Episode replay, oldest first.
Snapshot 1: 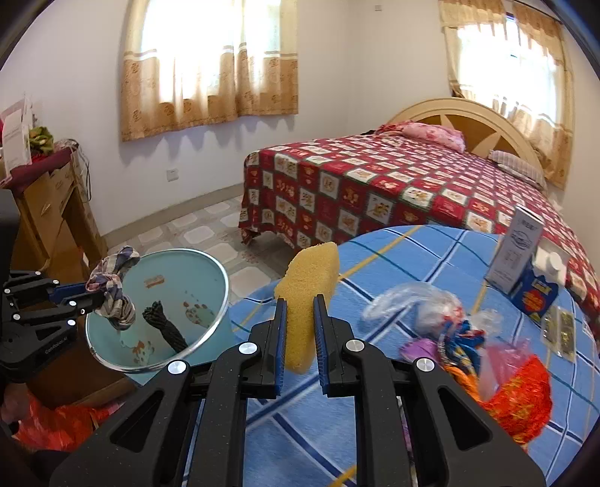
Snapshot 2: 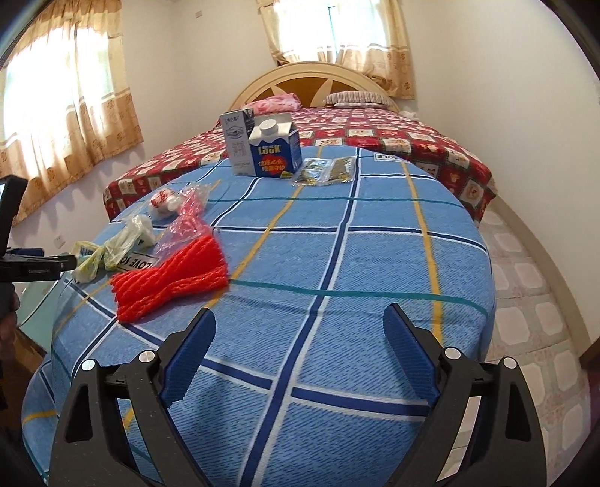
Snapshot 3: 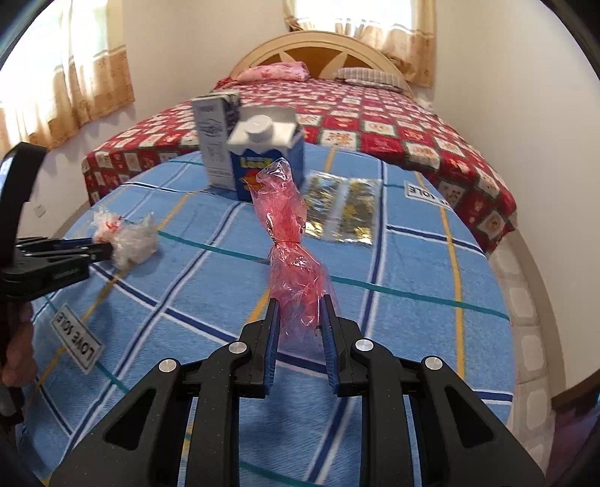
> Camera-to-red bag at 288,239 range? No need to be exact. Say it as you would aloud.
fourteen centimetres
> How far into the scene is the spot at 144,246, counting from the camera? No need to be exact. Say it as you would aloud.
twenty centimetres
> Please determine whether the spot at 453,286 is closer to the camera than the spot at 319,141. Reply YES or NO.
YES
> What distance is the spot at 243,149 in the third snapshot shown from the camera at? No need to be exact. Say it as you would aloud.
twenty-four centimetres
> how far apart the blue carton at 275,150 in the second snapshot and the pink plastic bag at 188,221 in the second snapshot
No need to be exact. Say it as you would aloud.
twenty-one centimetres
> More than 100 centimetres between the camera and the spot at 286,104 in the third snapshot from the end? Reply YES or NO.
YES
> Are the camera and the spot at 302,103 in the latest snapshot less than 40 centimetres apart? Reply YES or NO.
NO
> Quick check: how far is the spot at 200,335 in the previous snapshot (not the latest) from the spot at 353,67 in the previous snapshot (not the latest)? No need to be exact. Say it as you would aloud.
two hundred seventy-eight centimetres
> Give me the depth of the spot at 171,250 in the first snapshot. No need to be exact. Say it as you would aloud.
thirty-four centimetres
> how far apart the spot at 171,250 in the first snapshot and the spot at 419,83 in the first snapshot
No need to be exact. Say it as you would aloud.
two hundred seventy-nine centimetres
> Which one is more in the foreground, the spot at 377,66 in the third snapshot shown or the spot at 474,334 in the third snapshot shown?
the spot at 474,334 in the third snapshot shown
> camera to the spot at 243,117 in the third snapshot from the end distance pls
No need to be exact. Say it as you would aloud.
one hundred seventy-two centimetres
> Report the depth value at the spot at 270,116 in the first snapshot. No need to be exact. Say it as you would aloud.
one hundred eighty-nine centimetres
